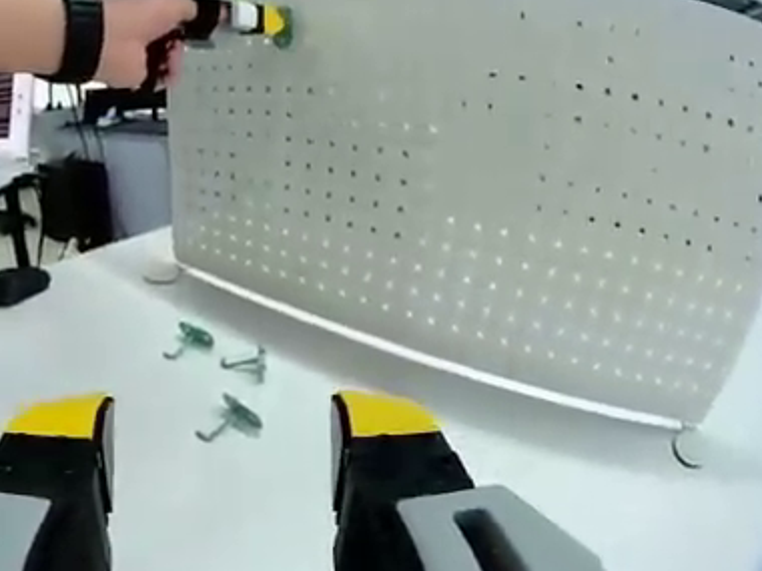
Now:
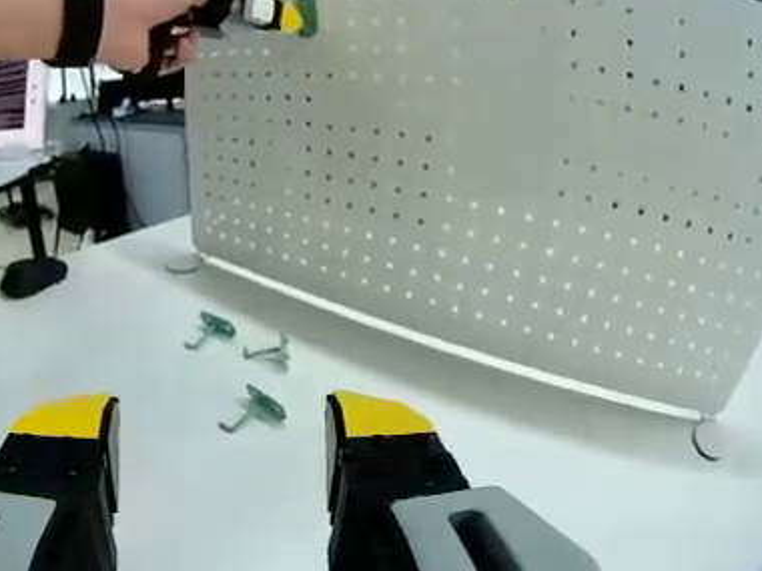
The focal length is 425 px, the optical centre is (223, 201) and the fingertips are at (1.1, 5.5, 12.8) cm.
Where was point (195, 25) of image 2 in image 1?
[186, 38]
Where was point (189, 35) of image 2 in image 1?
[175, 46]
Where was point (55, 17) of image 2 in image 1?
[57, 33]
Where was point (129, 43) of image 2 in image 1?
[127, 59]
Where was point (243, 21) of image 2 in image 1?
[230, 28]
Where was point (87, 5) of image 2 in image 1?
[87, 22]
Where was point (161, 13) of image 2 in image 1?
[155, 29]
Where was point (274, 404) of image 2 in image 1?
[250, 414]
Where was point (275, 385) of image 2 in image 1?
[252, 395]
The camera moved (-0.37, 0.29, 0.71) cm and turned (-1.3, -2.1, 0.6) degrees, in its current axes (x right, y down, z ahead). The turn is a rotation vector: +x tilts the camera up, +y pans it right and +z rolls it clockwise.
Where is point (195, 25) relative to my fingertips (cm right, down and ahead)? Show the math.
In image 1: (186, 38)
Lens distortion: small
Corrected for the turn = (186, 38) rotated by (1.3, 2.1, -0.6) degrees = (200, 28)
Shift in x = 200 - 195 = 5 px, too small to triangulate
Depth ≈ 29.6 cm
Right of the camera ≈ -2.1 cm
Down from the camera ≈ -13.1 cm
From the fingertips = (right, down, depth) - fingertips = (-2.1, -13.1, 29.6) - (1.1, 5.5, 12.8) = (-3.2, -18.6, 16.8) cm
Would the fingertips close on that exact spot? no
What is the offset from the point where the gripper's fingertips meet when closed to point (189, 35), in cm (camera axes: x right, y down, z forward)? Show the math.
In image 1: (175, 46)
Lens distortion: small
Corrected for the turn = (175, 46) rotated by (1.3, 2.1, -0.6) degrees = (189, 36)
Shift in y = 36 - 35 = 1 px, too small to triangulate
Depth ≈ 29.6 cm
Right of the camera ≈ -2.5 cm
Down from the camera ≈ -12.3 cm
From the fingertips = (right, down, depth) - fingertips = (-2.5, -12.3, 29.6) - (1.1, 5.5, 12.8) = (-3.6, -17.8, 16.8) cm
Would the fingertips close on that exact spot? no
